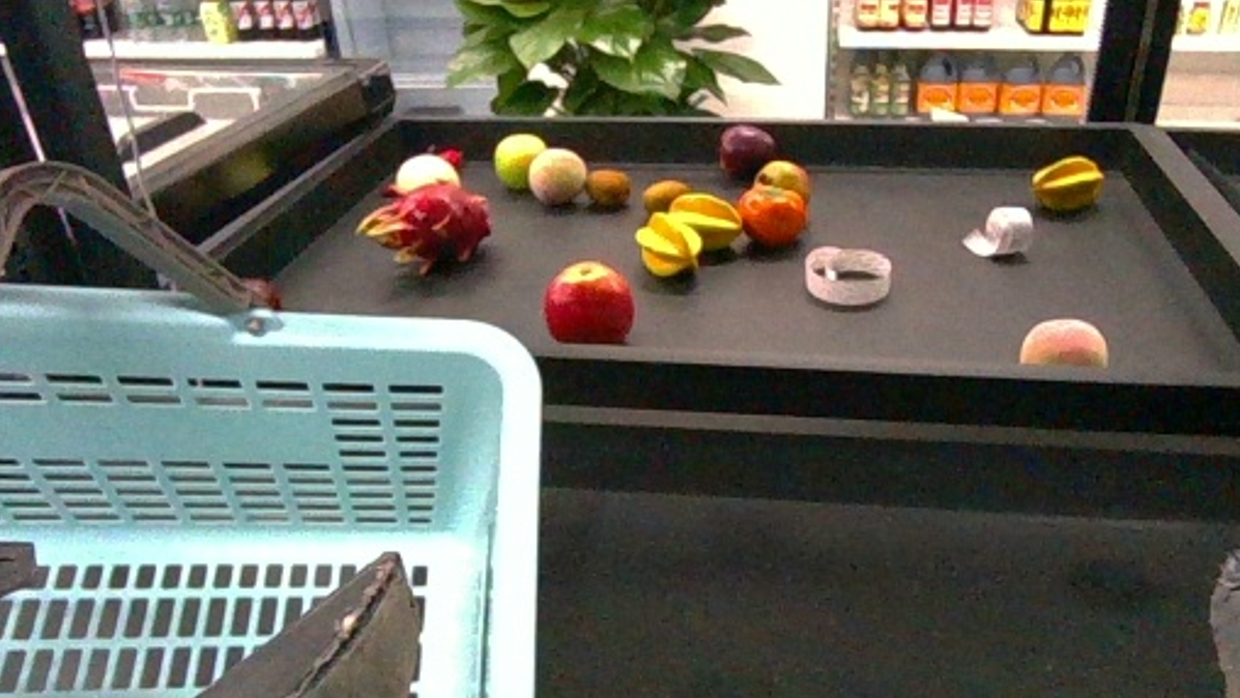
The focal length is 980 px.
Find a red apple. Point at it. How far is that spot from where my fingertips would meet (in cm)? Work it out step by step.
Where the fingertips would meet: pixel (789, 576), depth ≈ 10.0 cm
Red apple: pixel (584, 301), depth ≈ 98.3 cm
Ahead = object depth - fingertip depth = 98.3 - 10.0 = 88.3 cm
Right of the fingertips ≈ -13.8 cm
Down from the fingertips ≈ -8.0 cm
Distance = sqrt(ahead^2 + right^2 + down^2) = sqrt(88.3^2 + (-13.8)^2 + (-8.0)^2) = 89.7 cm
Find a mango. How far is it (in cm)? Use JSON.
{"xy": [518, 157], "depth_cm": 136.0}
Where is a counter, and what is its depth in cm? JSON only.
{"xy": [1153, 286], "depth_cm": 111.1}
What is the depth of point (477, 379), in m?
0.43
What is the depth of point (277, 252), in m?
1.17
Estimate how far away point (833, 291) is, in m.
1.09
